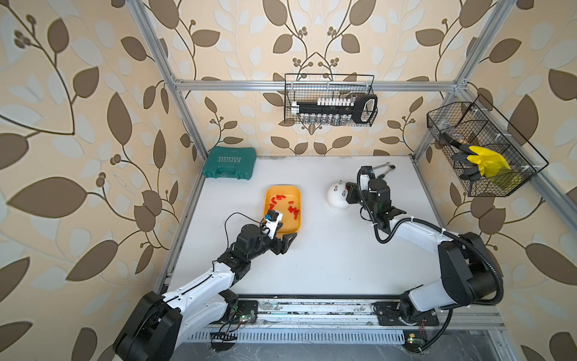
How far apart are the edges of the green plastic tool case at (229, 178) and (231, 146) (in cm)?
18.9
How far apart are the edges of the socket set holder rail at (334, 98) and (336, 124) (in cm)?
10.8
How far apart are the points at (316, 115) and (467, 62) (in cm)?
62.2
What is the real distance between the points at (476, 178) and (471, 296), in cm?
35.8
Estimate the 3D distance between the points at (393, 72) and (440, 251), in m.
0.740
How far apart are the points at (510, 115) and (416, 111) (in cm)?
37.0
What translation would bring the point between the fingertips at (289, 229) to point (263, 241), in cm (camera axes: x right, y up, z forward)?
-7.9, -1.2, -10.4
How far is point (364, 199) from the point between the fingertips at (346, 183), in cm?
14.5
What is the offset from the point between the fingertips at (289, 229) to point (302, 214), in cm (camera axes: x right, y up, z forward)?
5.5, 2.6, 19.6
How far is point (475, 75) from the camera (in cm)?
87.8
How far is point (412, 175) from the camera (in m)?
1.149
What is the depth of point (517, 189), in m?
0.659
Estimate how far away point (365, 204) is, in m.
0.756
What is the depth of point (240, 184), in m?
1.116
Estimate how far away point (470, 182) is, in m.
0.641
